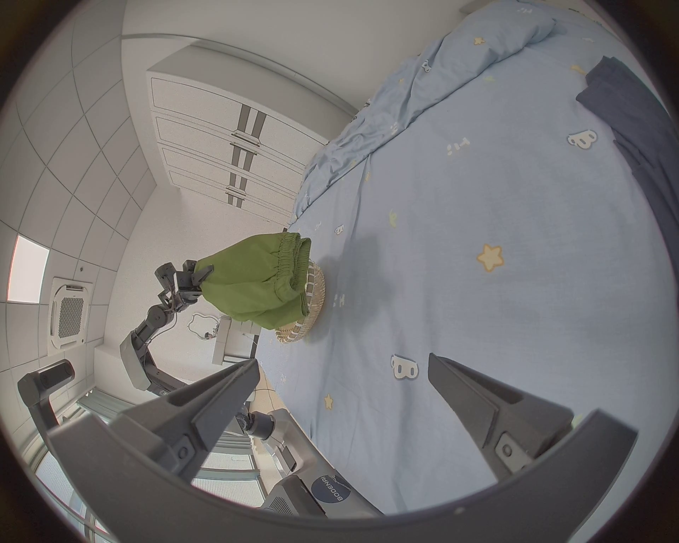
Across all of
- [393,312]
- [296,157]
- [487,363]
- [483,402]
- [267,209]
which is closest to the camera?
[483,402]

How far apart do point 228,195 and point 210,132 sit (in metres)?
0.929

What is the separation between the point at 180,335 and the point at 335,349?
358.5 centimetres

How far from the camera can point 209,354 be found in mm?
2689

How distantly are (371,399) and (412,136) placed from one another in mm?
617

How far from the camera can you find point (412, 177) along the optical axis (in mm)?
362

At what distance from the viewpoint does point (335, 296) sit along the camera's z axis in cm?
47.8

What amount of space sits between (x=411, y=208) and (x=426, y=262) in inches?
5.02

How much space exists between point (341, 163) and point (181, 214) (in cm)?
345.0

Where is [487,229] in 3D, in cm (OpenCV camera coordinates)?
(20.5, -5.9, 20.4)

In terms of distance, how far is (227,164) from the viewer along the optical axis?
4.588 ft

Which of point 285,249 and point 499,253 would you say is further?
point 285,249

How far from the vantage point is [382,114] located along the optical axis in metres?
0.473

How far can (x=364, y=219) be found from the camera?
477 millimetres

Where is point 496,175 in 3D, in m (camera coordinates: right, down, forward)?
(0.239, -0.146, 0.201)

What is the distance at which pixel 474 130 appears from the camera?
9.47 inches

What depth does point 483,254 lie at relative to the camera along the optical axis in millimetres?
204

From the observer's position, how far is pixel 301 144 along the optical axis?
3.817 ft

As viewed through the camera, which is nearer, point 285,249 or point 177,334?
point 285,249

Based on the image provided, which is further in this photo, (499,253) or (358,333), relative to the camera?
(358,333)

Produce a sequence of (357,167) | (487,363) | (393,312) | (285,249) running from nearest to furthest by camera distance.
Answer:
(487,363) < (393,312) < (285,249) < (357,167)

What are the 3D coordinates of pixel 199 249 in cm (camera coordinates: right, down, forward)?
(-245.0, -41.8, 274.5)

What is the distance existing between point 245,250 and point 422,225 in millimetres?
357
